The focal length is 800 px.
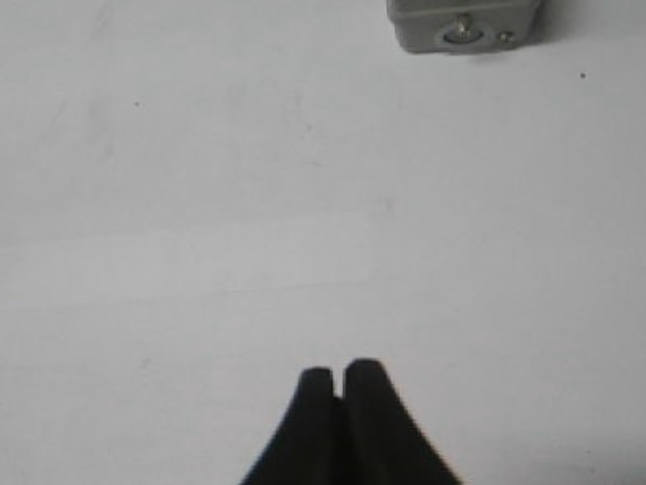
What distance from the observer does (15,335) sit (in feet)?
1.105

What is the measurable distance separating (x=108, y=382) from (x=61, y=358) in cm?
2.3

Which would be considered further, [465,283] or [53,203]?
[53,203]

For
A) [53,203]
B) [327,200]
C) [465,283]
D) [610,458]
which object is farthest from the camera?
[53,203]

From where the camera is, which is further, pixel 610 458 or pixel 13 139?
pixel 13 139

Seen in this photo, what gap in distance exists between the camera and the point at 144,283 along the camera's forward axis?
0.334 meters

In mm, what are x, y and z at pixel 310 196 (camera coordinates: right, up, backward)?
(-5, 19, -333)

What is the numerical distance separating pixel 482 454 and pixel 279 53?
0.189 meters

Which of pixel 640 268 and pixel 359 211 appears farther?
pixel 359 211

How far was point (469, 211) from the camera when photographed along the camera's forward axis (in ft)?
1.043

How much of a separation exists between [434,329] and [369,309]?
0.086 feet

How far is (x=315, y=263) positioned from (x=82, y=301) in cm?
9.9

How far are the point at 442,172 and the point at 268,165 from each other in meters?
0.074

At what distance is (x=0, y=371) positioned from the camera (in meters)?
0.333

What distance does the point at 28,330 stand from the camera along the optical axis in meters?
0.336

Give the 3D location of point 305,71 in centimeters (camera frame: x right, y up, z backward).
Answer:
(-0.8, 7.5, -35.0)

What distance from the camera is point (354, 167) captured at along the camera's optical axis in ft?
1.091

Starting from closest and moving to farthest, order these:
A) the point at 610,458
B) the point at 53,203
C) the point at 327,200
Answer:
1. the point at 610,458
2. the point at 327,200
3. the point at 53,203

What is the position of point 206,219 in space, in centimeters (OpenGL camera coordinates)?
(-4.9, 1.0, -33.8)

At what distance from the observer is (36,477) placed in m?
0.317

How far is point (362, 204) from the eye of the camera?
1.073 feet

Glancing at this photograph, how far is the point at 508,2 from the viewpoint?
30.3cm

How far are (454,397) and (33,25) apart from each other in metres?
0.260
